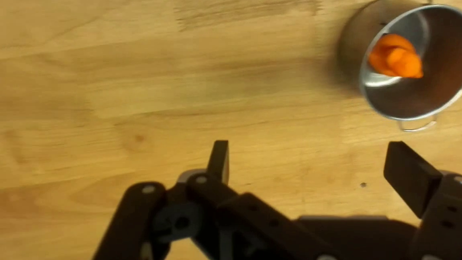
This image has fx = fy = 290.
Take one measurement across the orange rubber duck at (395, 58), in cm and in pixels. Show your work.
Physical size ≈ 3.9 cm
Endpoints: (394, 76), (398, 35)
Apparent size = sqrt((398 - 394)^2 + (76 - 35)^2) = 41 px
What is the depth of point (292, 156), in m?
0.357
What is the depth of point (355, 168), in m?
0.370
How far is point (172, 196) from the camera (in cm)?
11.2
